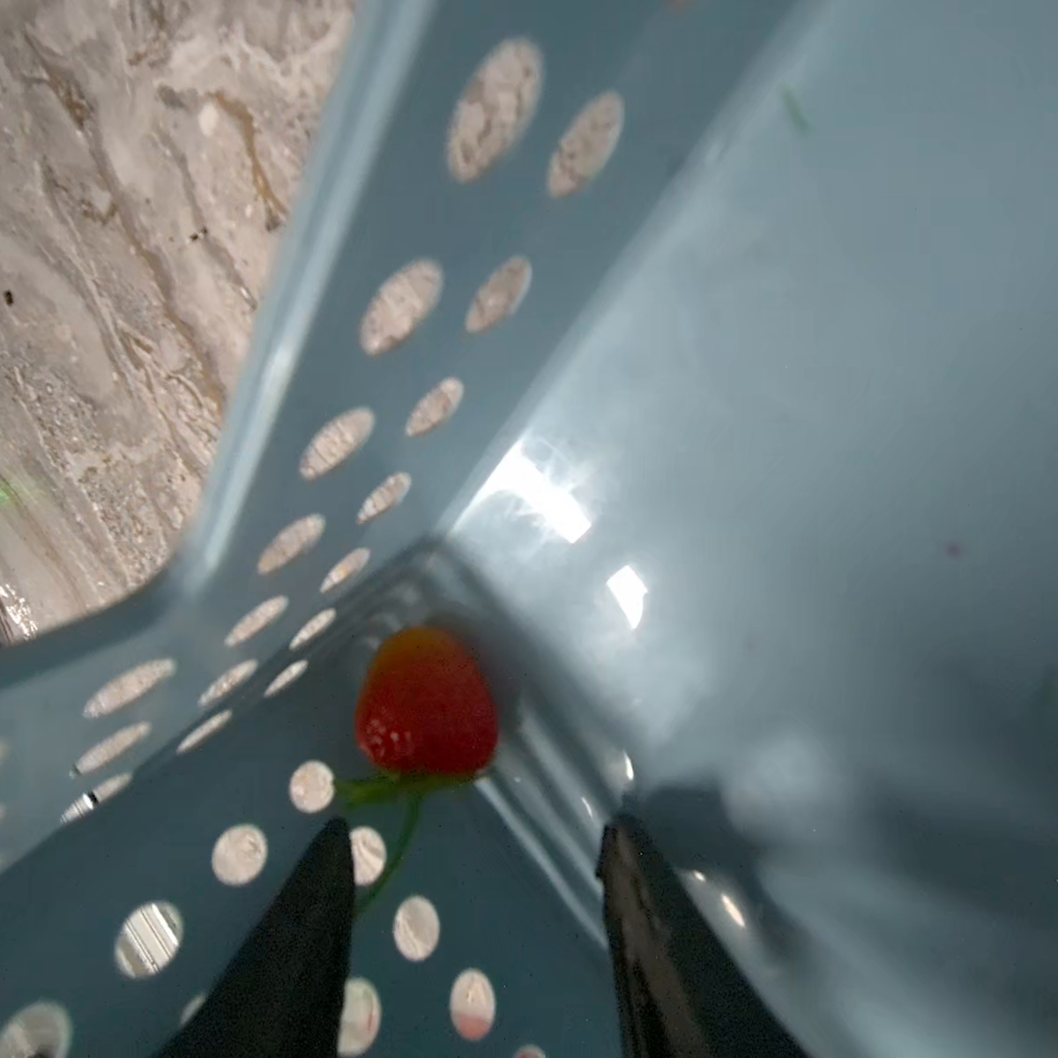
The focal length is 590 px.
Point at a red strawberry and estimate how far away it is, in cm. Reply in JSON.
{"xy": [428, 706], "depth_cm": 9.7}
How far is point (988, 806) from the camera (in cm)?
7.0
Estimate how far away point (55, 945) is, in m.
0.080
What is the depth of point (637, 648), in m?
0.090
